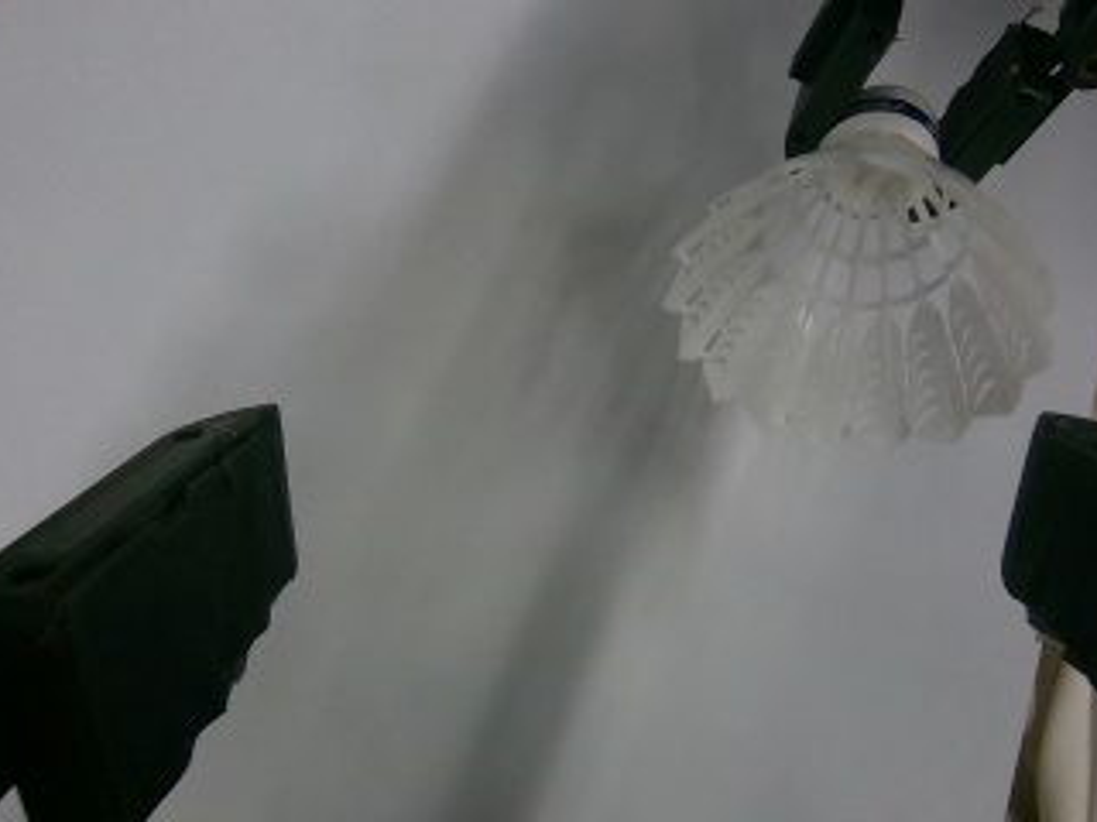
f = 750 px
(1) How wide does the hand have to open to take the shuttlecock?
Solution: Something like 5.9 cm.
